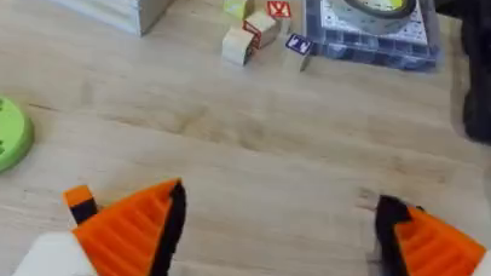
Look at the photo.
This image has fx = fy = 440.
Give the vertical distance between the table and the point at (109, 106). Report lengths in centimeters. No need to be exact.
Its height is 0 cm.

